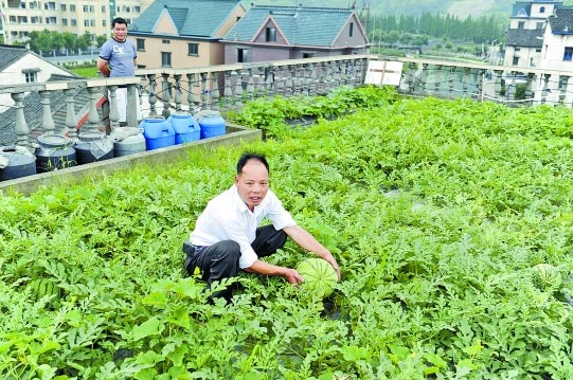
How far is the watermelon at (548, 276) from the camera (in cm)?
416.2
